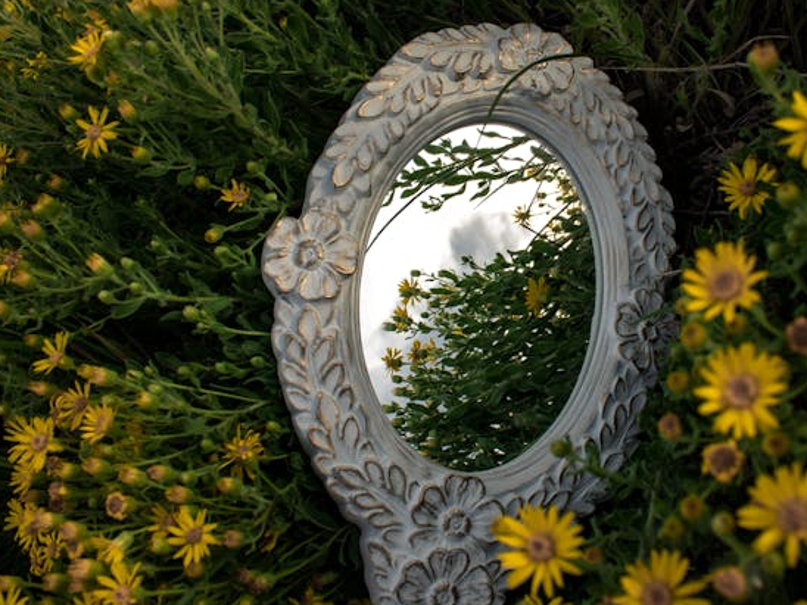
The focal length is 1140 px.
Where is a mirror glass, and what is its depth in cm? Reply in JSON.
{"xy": [477, 295], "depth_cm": 43.5}
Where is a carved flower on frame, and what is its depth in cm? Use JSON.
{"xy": [309, 255], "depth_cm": 39.4}
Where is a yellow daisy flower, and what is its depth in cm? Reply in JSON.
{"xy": [793, 512], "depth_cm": 28.8}
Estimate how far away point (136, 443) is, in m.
0.39
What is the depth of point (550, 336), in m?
0.45
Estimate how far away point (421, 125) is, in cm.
41.6
